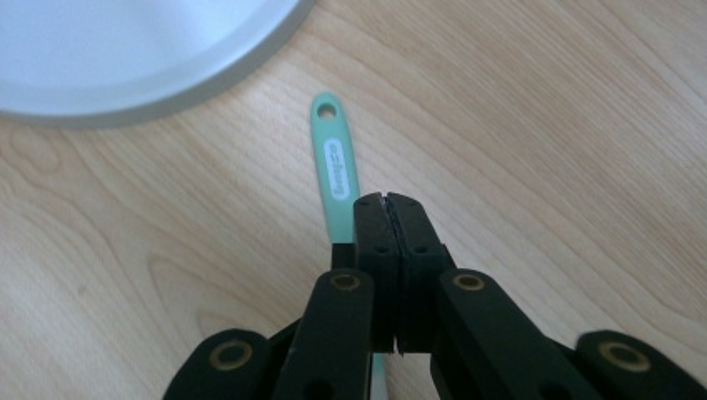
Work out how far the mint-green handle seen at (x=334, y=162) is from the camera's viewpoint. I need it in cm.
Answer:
14
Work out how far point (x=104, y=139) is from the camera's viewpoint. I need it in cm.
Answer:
14
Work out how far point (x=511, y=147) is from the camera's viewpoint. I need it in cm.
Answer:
15
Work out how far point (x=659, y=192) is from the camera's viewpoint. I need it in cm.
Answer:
15
